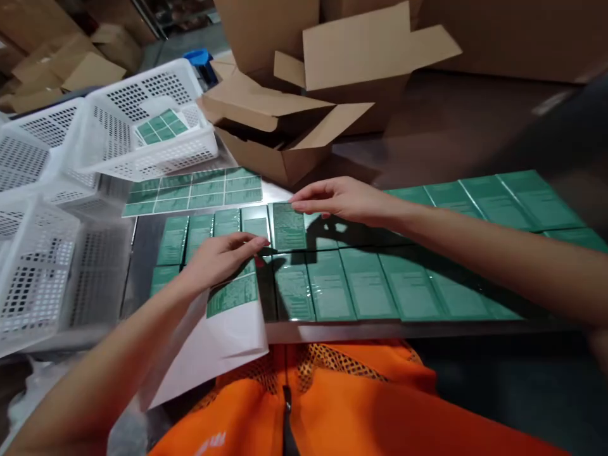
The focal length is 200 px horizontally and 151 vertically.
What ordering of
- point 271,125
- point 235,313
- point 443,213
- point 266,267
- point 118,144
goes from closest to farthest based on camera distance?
1. point 235,313
2. point 443,213
3. point 271,125
4. point 266,267
5. point 118,144

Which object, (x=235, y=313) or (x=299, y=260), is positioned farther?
(x=299, y=260)

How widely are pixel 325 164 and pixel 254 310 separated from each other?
1.257ft

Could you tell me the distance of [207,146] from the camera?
39.6cm

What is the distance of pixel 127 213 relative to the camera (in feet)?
1.331

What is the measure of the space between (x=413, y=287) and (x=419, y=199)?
0.173m

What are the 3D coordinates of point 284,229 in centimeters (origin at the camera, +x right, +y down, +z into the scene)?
(-2.7, 0.3, 26.2)

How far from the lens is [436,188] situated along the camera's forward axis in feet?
1.146

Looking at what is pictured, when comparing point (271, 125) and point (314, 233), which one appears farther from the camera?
point (314, 233)

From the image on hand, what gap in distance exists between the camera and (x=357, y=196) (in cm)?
22.8

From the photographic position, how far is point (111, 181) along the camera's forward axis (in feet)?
1.596

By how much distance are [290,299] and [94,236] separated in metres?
0.541

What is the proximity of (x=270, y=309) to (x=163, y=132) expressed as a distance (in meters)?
0.678

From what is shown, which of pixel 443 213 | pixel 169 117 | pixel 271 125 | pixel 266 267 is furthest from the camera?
pixel 169 117

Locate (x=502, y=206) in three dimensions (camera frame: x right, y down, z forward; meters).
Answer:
(0.276, -0.041, 0.336)

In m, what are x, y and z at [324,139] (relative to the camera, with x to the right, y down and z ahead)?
(0.024, -0.150, 0.261)

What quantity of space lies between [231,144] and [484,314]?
0.515 meters

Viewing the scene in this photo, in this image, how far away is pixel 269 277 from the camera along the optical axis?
302mm

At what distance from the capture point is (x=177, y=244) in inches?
12.98

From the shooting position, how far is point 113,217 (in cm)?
49.0

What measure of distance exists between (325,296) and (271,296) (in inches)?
2.99

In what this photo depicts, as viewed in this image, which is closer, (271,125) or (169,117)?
(271,125)

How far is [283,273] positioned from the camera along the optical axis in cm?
30.1
